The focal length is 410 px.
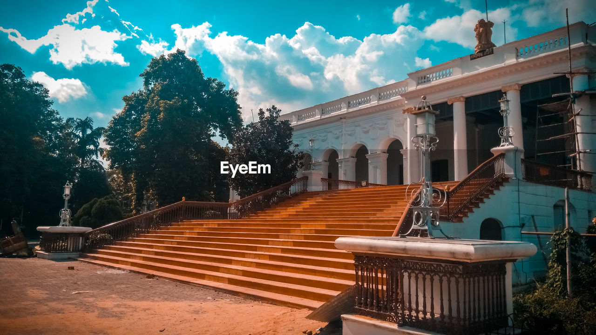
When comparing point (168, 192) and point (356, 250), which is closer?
point (356, 250)

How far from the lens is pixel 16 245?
671 inches

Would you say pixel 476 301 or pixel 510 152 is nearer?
pixel 476 301

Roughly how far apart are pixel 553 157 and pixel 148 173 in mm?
22573

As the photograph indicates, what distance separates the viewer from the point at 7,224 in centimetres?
3089

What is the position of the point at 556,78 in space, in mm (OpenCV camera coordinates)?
(10843, -3738, 17016)

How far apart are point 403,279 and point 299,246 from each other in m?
6.63

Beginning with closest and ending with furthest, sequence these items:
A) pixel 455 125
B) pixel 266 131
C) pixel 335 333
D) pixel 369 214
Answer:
pixel 335 333 < pixel 369 214 < pixel 455 125 < pixel 266 131

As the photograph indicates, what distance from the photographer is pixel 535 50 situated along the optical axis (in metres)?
17.3

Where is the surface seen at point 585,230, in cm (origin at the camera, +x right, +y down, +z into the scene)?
(1025, 225, 1449)

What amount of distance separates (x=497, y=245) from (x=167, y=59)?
26679mm

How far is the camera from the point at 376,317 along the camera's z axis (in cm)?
448

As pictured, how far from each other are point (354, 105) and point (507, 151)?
45.5 feet

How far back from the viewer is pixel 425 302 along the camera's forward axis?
409 cm

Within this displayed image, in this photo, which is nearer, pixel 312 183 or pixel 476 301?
pixel 476 301

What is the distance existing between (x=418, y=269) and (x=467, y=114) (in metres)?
20.0

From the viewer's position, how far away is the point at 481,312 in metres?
4.16

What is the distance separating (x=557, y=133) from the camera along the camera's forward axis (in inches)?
829

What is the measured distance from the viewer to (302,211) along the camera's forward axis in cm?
1630

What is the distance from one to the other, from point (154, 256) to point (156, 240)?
91.1 inches

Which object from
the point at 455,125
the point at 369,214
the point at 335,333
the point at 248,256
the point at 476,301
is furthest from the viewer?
the point at 455,125

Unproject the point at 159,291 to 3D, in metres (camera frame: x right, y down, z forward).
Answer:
(-3.07, 2.75, 8.95)

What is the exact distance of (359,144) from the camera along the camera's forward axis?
25312mm
